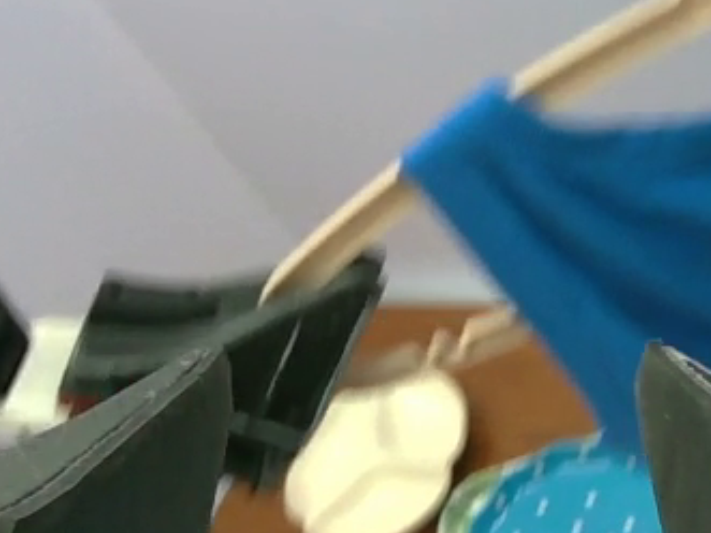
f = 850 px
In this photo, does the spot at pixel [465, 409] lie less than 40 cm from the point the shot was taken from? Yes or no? no
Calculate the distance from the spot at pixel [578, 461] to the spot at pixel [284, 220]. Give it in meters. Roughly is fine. Just about 0.53 m.
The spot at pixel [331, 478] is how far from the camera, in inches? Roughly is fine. I'd say 35 in.
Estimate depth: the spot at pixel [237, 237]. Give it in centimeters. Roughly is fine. That's 107 cm.
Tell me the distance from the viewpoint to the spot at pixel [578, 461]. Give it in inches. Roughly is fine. Depth: 29 in.
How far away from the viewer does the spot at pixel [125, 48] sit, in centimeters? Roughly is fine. It's about 96 cm away.
